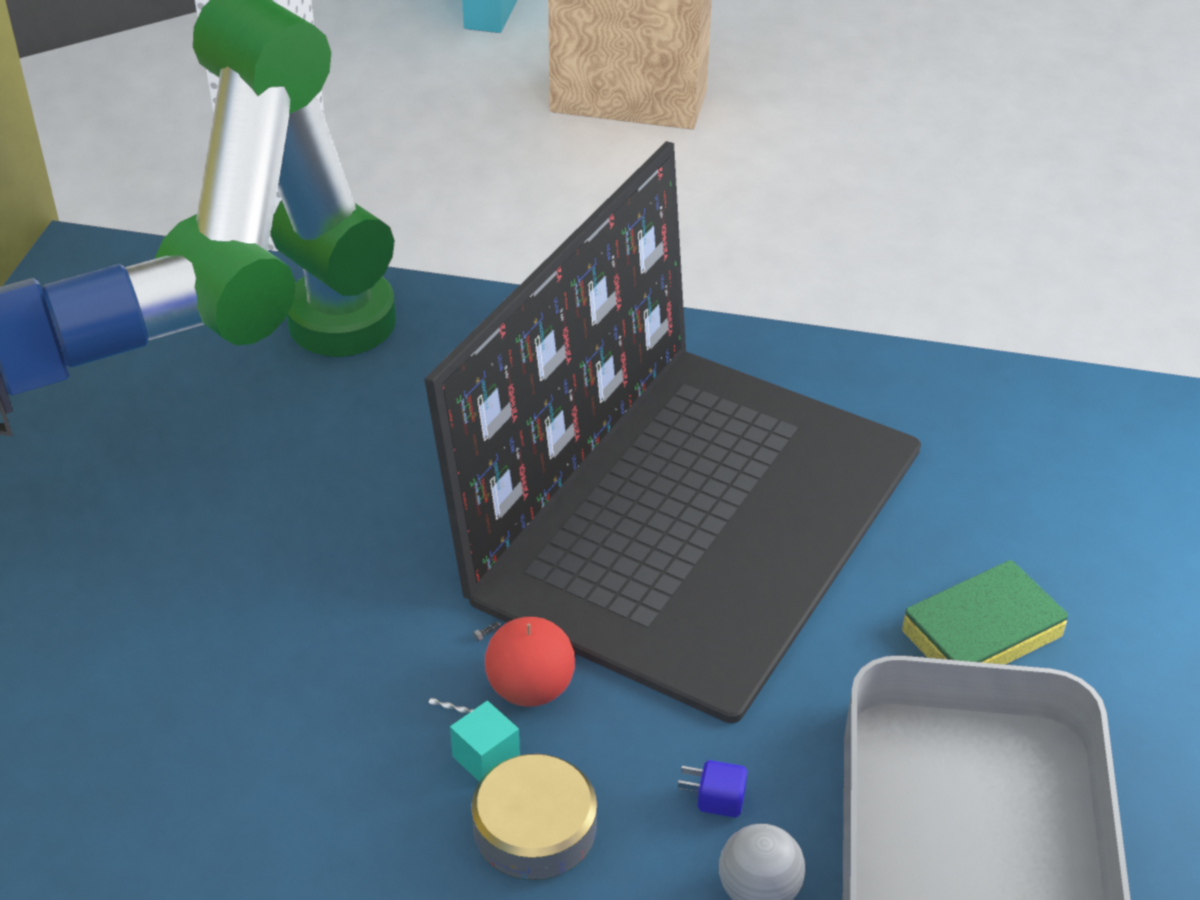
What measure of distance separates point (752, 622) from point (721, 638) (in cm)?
2.9

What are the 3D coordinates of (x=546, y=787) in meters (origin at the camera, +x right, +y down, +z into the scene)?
(-0.037, 0.231, 1.210)

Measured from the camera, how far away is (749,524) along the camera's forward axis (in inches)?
56.26

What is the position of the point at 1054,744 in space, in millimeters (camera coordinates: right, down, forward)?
(329, 213, 1280)

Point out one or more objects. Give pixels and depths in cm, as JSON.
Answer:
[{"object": "ball", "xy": [761, 864], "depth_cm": 114.5}, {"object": "laptop", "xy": [646, 468], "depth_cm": 147.5}]

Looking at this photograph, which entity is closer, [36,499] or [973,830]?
[973,830]

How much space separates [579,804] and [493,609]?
0.212 metres

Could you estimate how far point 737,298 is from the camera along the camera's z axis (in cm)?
271.6

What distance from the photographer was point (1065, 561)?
141.8cm

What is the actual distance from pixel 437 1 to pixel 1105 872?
8.389 ft

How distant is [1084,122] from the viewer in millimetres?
3086

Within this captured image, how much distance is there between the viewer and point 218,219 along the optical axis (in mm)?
1353

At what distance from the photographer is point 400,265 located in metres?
2.771

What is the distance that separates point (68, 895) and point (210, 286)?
1.477ft

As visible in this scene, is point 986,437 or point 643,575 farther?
point 986,437

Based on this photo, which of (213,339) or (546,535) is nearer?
(546,535)

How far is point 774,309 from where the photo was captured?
2.697m

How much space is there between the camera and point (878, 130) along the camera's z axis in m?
3.063
